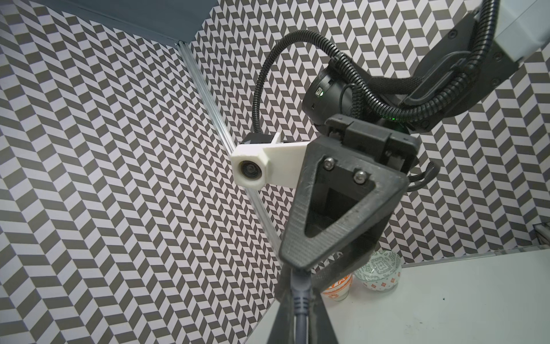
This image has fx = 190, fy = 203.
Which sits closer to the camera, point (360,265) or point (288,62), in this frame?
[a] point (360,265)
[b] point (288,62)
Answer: a
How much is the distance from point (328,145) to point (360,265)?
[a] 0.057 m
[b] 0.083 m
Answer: b
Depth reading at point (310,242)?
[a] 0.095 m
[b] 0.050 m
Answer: a
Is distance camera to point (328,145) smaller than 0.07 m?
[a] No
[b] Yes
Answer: a
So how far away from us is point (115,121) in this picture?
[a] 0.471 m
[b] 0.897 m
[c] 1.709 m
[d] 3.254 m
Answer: a
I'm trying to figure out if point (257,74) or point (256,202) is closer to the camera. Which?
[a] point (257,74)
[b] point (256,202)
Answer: a
